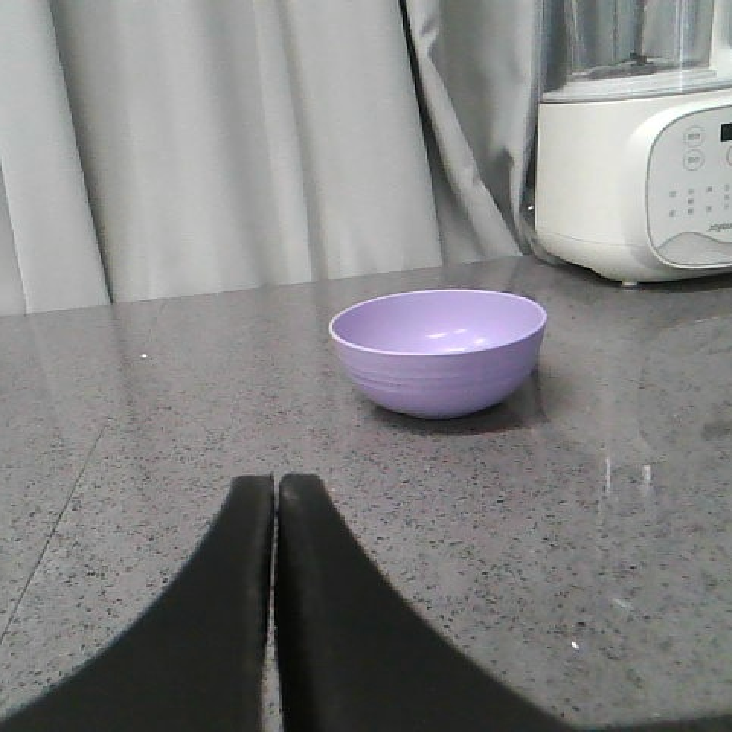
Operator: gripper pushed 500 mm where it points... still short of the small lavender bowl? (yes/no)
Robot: No
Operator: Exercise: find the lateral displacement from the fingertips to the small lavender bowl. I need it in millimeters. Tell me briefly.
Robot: Maybe 88 mm to the right.
